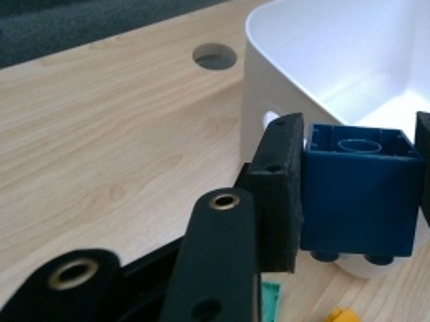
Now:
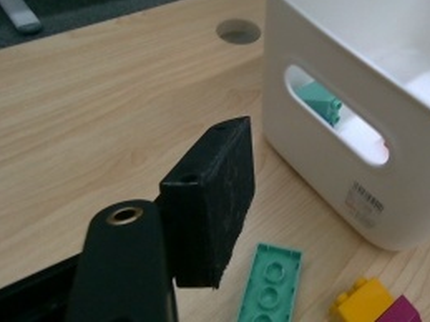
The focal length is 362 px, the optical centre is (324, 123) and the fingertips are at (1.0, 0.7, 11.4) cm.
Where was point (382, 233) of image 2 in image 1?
[354, 260]
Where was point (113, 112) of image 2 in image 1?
[90, 144]
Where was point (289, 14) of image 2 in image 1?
[264, 65]
